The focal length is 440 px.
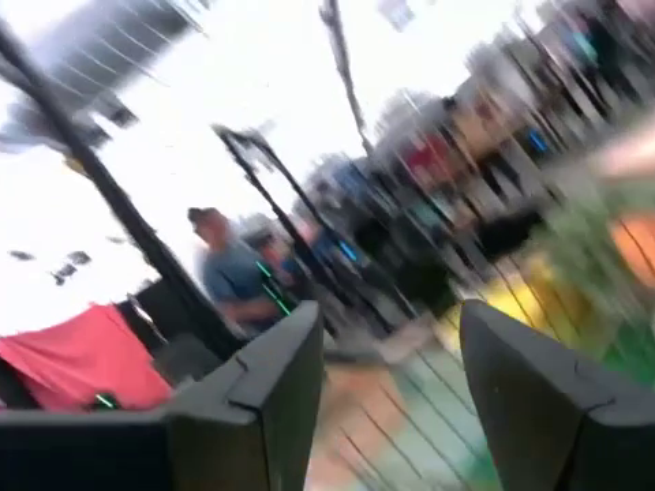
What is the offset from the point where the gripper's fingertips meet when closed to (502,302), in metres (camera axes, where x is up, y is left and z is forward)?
(-0.050, -0.196, 0.417)

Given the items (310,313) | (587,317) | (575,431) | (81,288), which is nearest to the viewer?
(575,431)

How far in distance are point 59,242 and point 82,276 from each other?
0.244m

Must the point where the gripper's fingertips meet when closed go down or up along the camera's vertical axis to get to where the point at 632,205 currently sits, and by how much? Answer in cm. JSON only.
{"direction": "up", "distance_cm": 5.9}

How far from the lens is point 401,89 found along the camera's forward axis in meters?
2.837

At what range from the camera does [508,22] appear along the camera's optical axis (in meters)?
2.802

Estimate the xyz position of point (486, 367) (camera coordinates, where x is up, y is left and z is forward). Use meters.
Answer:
(-0.026, -0.034, 0.093)

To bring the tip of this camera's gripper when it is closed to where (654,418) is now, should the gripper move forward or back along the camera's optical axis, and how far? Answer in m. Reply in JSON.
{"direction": "back", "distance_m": 0.059}

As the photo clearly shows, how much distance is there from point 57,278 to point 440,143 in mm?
2442

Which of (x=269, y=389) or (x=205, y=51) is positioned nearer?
(x=269, y=389)

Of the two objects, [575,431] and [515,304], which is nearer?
[575,431]

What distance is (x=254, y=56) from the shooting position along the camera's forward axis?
2.818 metres

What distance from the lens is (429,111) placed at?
281.8 cm

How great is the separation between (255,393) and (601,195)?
48.5 cm

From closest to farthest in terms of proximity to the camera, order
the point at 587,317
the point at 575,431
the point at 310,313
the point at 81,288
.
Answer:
the point at 575,431 → the point at 310,313 → the point at 587,317 → the point at 81,288

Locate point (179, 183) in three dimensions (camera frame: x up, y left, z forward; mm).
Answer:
(382, 906, 2778)

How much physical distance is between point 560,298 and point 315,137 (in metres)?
2.473

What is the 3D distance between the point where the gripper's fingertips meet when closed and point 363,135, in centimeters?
283.4

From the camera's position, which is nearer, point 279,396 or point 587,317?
point 279,396

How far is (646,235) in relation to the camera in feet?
1.281

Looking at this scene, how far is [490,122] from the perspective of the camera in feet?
9.149

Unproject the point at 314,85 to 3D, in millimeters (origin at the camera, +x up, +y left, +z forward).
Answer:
(1028, 79, 2843)

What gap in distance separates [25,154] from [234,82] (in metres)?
1.272

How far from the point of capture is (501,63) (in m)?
2.790

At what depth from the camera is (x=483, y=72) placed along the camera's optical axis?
9.185 feet

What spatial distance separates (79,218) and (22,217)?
1.026ft

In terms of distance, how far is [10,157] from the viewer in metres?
2.627
